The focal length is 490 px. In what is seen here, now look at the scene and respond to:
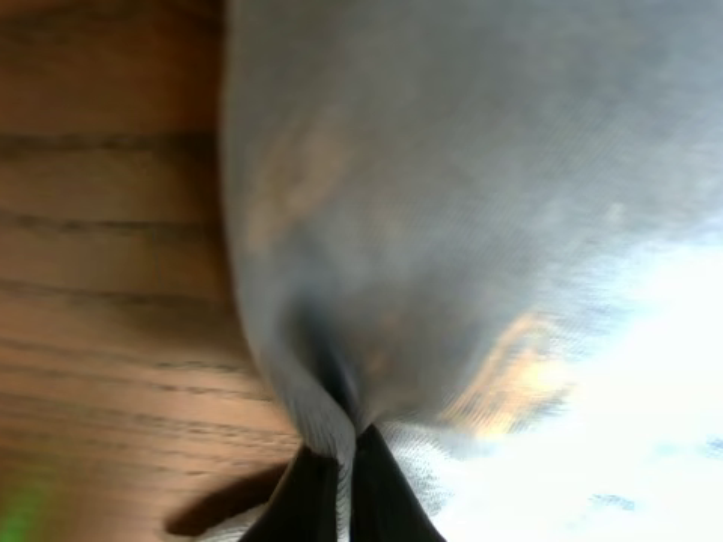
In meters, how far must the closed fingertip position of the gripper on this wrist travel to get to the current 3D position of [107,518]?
0.057

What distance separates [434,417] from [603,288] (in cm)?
3.8

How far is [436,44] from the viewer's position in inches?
2.25

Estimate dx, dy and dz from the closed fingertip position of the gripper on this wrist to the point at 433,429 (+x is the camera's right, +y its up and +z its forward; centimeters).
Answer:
(1.8, 0.3, 0.0)

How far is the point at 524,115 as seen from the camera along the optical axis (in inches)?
2.48

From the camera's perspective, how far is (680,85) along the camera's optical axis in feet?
0.202

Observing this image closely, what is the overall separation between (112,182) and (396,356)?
0.168ft

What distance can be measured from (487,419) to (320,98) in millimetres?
67

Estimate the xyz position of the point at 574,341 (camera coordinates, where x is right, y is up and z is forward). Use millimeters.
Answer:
(37, -12, 85)

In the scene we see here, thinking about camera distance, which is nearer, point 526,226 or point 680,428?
point 526,226

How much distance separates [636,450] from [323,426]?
2.62 inches

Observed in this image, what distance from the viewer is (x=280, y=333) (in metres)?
0.079

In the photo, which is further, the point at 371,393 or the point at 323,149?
the point at 371,393

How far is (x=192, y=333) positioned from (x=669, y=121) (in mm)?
75

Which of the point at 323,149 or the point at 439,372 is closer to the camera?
the point at 323,149

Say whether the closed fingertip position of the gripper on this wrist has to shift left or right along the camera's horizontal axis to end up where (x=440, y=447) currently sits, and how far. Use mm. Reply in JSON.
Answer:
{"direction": "right", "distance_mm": 20}

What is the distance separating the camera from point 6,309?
73 millimetres

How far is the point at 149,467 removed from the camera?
3.81 inches

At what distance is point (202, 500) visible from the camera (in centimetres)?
10.4

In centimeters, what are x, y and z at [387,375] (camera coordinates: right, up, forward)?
(0.5, -1.8, 8.6)

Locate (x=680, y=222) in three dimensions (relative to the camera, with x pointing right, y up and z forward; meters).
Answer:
(0.047, 0.007, 0.073)

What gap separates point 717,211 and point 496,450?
5.9 cm

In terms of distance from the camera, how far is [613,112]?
6.3 cm

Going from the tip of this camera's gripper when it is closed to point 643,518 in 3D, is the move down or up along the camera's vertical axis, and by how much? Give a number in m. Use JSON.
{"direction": "down", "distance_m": 0.025}

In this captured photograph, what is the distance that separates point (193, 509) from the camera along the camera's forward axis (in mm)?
106
